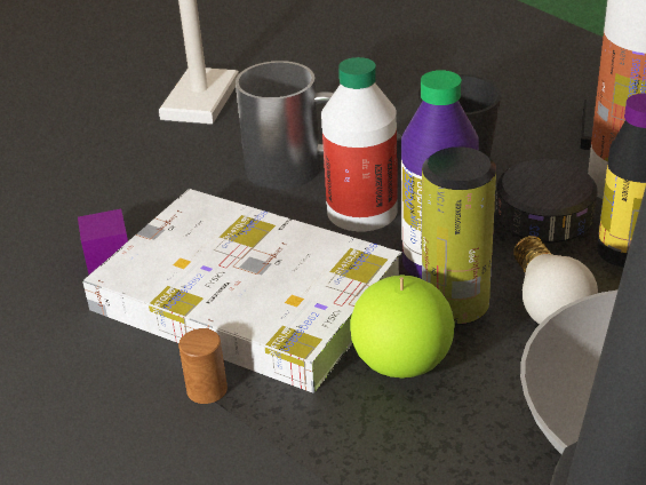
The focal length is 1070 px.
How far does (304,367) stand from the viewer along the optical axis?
763 mm

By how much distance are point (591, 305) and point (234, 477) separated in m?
0.279

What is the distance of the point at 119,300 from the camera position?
0.834m

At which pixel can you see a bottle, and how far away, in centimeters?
(628,174), 81.9 centimeters

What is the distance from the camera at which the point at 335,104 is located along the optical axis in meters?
0.877

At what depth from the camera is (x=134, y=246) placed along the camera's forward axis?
2.877ft

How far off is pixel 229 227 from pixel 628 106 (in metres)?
0.334

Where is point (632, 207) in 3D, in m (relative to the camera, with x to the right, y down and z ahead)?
(0.244, -0.027, 0.834)

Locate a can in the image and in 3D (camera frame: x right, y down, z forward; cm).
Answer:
[459, 229], at (9.8, -0.9, 76.4)

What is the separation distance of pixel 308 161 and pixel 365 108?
0.425 ft

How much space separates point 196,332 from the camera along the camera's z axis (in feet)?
2.501

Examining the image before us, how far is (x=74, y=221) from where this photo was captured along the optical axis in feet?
3.161

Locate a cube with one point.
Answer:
(101, 237)

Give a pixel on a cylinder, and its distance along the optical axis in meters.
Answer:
(202, 365), 0.749 meters

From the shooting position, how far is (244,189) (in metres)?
0.991

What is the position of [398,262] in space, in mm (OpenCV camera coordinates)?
(61, 16, 858)

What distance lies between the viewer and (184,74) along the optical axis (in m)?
1.145

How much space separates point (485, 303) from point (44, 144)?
0.497 meters
